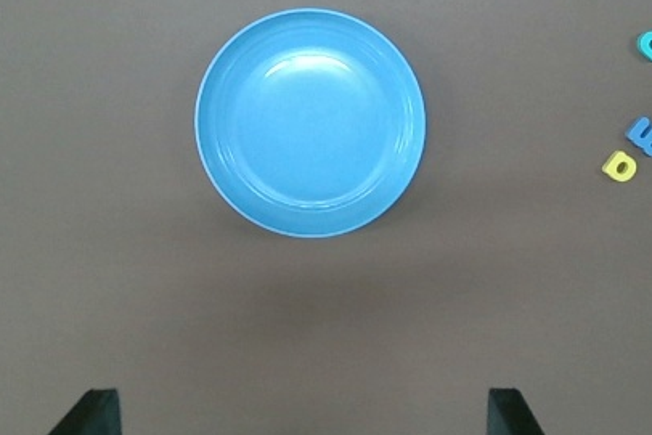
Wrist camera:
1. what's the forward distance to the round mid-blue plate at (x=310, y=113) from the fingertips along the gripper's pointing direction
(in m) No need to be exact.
0.39 m
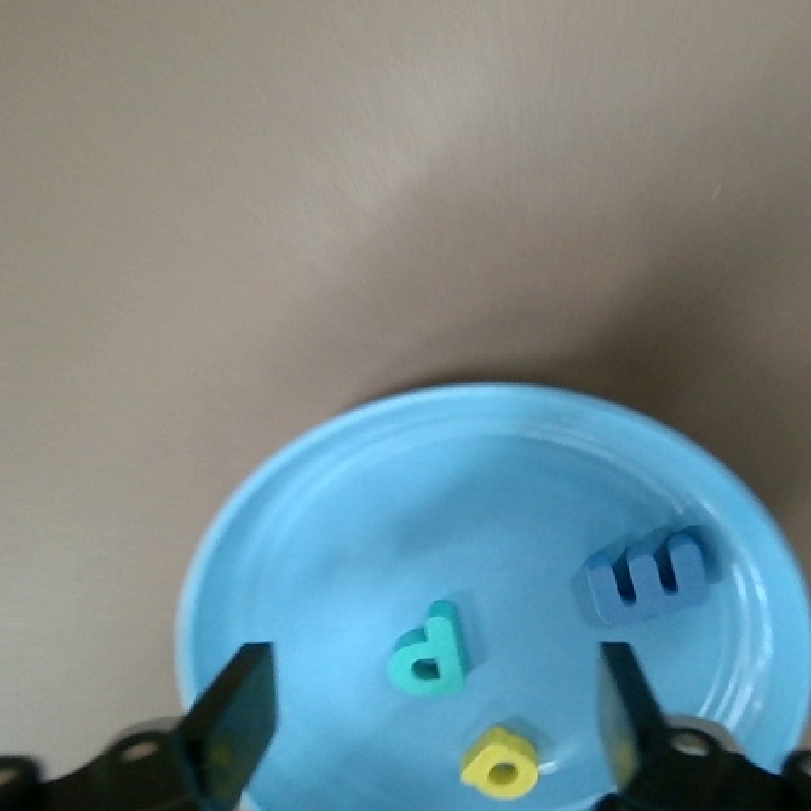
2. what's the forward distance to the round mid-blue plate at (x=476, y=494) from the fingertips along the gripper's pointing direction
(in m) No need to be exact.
0.04 m
